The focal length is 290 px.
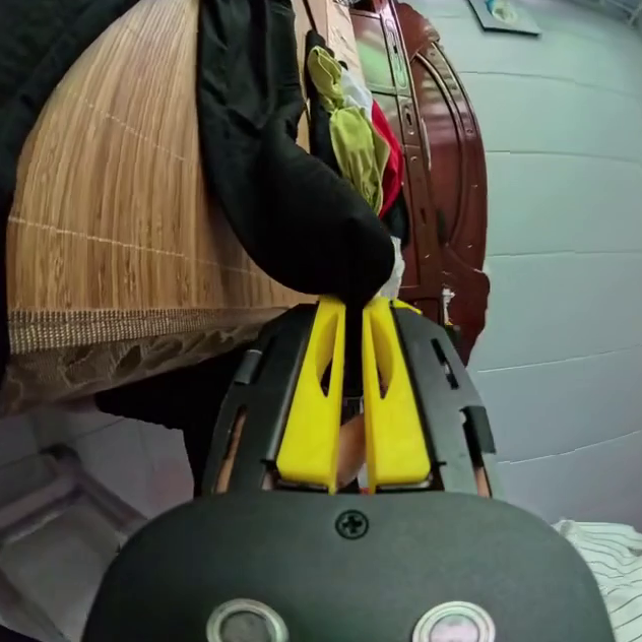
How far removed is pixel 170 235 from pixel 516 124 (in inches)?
76.65

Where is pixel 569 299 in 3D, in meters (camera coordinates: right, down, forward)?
(1.415, -0.104, 1.249)

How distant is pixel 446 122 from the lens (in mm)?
1254

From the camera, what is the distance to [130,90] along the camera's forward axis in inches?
4.90

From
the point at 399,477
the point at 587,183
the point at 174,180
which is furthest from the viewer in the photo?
the point at 587,183

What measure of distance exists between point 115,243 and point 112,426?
72.1 cm

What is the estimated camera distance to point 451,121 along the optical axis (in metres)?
1.250

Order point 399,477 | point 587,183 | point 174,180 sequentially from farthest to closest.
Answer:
point 587,183, point 174,180, point 399,477

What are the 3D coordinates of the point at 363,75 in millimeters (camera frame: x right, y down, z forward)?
(180, -1209, 1088)

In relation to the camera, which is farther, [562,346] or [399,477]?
[562,346]

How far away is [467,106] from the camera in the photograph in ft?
4.037

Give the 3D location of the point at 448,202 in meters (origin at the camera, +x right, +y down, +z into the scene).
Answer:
(0.646, -0.604, 1.293)

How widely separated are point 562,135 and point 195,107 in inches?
80.42

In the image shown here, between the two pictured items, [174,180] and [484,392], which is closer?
[174,180]

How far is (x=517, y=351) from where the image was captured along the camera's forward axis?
1.388 meters

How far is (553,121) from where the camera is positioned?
1108 millimetres

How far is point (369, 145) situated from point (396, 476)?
0.638m

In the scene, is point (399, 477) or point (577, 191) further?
point (577, 191)

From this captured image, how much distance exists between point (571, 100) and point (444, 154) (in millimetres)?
1128

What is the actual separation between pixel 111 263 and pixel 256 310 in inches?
6.05

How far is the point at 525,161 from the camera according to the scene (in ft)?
3.973

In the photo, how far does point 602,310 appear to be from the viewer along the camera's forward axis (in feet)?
3.875

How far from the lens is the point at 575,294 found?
1.233 metres
